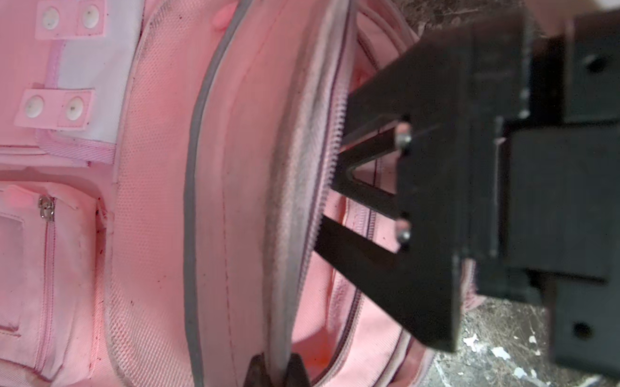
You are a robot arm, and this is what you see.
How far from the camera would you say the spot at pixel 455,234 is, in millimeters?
About 86 millimeters from the camera.
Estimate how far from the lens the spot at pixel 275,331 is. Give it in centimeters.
Somewhere near 8.1 centimeters.
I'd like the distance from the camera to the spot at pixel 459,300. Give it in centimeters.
Depth: 8.7 centimeters.
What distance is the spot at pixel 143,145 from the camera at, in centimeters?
Estimated at 15.8 centimeters.
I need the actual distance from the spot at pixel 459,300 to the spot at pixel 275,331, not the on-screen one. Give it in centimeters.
Around 4.8 centimeters, point to point.
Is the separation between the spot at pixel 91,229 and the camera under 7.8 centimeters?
No.
